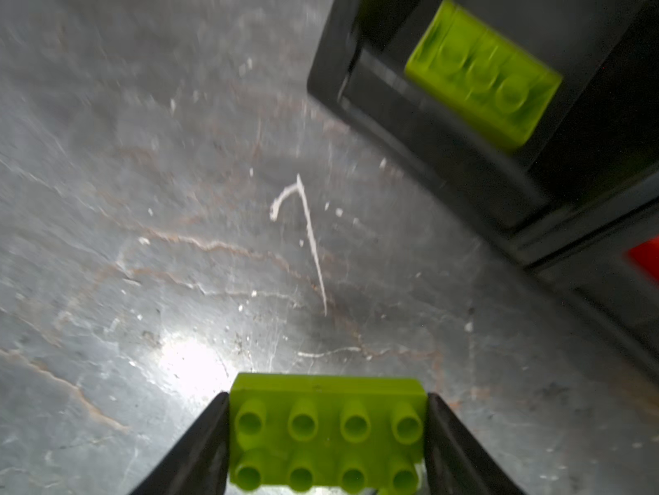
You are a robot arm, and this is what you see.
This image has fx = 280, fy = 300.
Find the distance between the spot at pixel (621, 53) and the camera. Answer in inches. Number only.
5.6

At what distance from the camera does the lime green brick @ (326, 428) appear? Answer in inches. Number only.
3.3

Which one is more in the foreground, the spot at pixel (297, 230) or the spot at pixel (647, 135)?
spot at pixel (647, 135)

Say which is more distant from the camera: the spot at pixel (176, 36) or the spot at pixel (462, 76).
spot at pixel (176, 36)

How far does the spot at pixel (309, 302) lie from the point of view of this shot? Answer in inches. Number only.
5.7

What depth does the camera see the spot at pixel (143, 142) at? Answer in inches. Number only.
5.8

